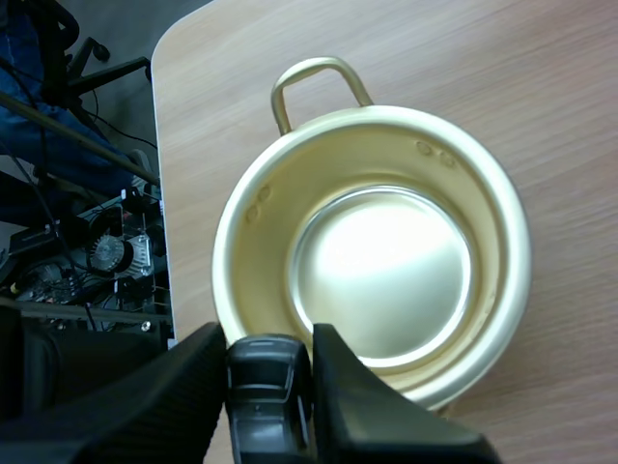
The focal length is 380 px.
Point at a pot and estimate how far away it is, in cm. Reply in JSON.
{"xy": [377, 224], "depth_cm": 24.8}
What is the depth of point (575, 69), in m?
0.234
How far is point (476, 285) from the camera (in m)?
0.212
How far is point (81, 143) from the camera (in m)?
0.870
